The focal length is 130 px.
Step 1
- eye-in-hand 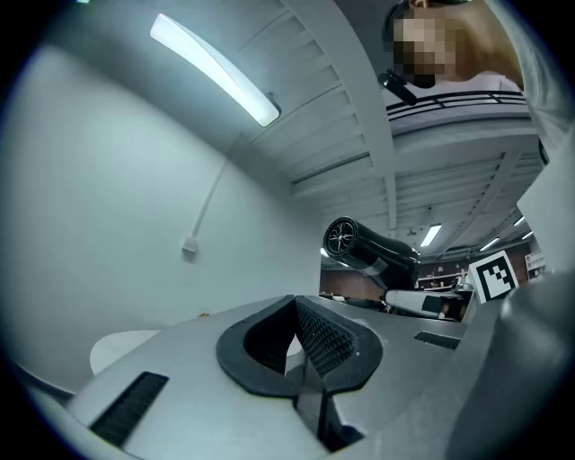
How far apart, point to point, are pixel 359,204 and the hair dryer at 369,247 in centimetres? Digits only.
235
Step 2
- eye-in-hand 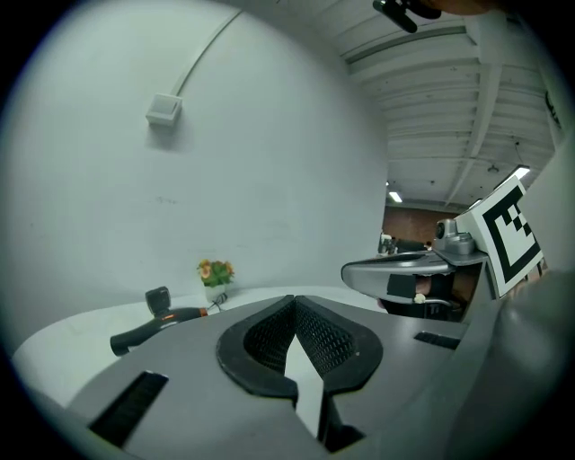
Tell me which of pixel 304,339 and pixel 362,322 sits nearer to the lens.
pixel 362,322
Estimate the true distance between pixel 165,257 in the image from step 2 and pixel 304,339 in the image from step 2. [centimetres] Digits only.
45
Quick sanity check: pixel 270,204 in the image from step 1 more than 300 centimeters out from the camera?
No
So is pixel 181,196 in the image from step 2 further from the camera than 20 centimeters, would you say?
Yes
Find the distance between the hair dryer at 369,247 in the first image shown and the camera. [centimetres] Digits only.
13
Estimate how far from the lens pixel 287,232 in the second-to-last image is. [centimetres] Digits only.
167
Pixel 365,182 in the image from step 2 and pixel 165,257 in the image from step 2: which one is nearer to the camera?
pixel 165,257 in the image from step 2
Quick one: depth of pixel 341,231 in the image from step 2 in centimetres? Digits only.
86
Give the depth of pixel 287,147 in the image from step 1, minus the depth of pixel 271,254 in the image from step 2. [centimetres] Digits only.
84
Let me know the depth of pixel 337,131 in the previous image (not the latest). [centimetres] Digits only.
113
